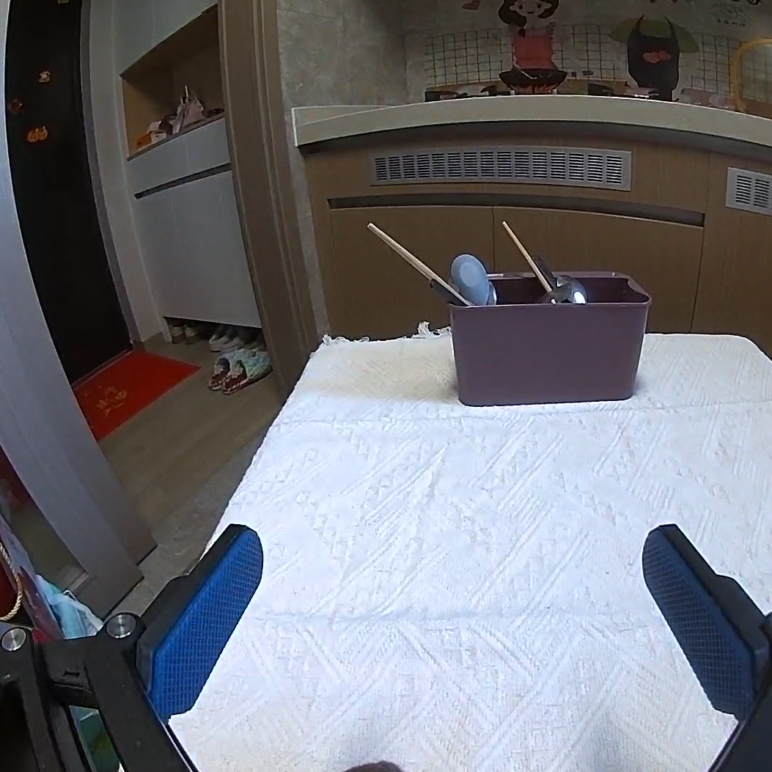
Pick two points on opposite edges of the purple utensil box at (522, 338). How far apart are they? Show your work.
Real size ≈ 17.8 cm
Edges: (452, 341), (643, 335)
Size in pixels = sqrt((643 - 452)^2 + (341 - 335)^2) = 191 px
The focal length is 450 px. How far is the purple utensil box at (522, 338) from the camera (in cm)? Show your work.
Depth = focal length * real size / size in pixels = 450 * 17.8 / 191 = 41.9 cm
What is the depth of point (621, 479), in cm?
33.9
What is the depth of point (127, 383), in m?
1.628
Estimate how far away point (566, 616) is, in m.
0.243
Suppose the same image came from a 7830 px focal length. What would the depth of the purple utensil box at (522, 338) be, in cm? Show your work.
Depth = focal length * real size / size in pixels = 7830 * 17.8 / 191 = 729.7 cm
